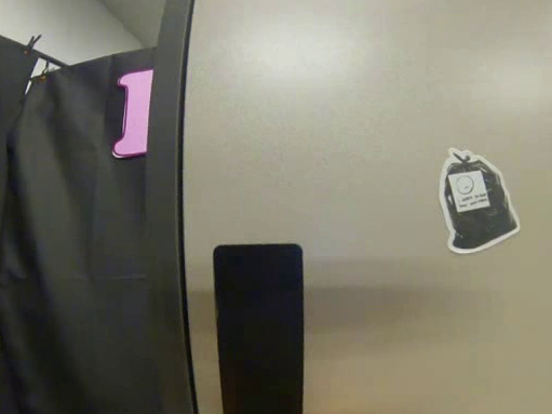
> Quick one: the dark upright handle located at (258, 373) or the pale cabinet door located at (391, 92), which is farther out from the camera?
The pale cabinet door
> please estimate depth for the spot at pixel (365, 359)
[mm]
~137mm
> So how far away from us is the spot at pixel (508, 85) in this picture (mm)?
~152mm
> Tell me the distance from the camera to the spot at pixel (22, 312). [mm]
~773mm
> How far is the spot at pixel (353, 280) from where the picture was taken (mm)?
~143mm
